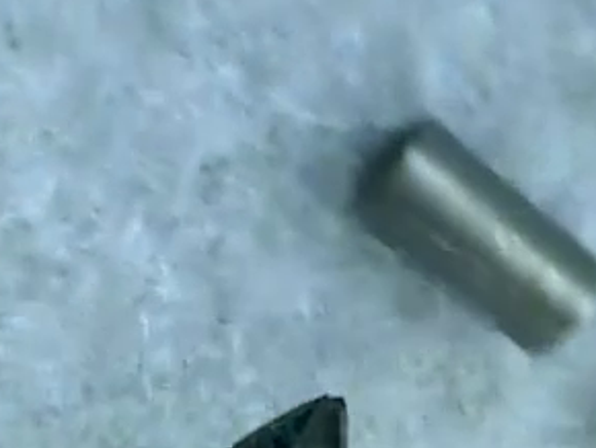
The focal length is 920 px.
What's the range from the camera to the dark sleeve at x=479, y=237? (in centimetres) 12.5
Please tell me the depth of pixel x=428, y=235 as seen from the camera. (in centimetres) 12.6
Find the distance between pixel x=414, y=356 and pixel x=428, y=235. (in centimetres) 2.9
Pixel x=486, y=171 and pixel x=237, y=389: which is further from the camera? pixel x=237, y=389
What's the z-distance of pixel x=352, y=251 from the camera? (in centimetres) 14.3
